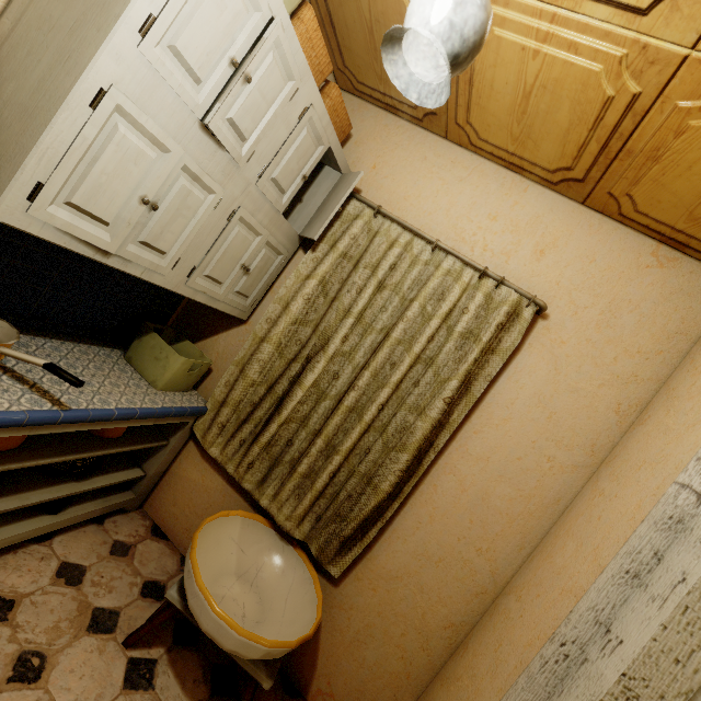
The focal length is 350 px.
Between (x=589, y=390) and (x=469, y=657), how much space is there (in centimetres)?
133

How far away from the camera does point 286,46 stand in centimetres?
130

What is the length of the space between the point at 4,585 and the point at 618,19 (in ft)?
9.87

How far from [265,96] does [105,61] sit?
56 cm

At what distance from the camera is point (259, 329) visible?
2.08 m

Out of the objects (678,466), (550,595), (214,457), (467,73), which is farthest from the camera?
(214,457)

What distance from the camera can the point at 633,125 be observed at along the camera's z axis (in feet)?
4.29

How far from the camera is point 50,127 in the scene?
3.09 feet

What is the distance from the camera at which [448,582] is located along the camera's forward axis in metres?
1.74

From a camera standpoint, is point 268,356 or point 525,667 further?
point 268,356

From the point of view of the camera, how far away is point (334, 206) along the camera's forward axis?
1.90 metres

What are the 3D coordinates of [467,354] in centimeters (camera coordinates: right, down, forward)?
(57, 2, 172)

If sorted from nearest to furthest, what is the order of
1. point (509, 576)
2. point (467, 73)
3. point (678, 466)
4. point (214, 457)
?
point (678, 466) < point (467, 73) < point (509, 576) < point (214, 457)

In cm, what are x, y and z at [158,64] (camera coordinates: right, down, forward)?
(-57, -85, 104)

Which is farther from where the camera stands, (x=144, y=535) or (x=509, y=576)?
(x=144, y=535)

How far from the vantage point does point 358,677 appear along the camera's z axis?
5.85ft

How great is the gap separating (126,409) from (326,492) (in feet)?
3.43

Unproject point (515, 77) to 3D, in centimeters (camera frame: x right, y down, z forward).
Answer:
(68, -112, 144)

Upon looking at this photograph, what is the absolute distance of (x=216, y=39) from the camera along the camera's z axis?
1120 mm

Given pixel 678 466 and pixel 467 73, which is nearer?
pixel 678 466

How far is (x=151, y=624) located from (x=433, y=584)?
1294 mm

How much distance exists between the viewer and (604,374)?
1.69m

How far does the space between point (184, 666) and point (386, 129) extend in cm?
303
